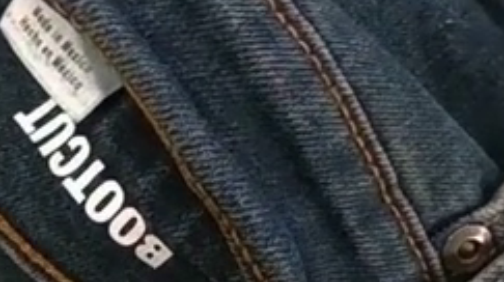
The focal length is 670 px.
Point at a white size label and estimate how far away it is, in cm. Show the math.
Location: (63, 59)
Edge pixels: (8, 7), (102, 101)
Size in pixels = √((102 − 8)² + (101 − 7)²) = 133 px
Real size ≈ 2.0 cm
Distance = focal length × real size ÷ size in pixels = 670 × 2.0 ÷ 133 = 10.1 cm
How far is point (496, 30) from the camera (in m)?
0.12
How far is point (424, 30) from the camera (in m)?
0.11
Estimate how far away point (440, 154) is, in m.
0.10
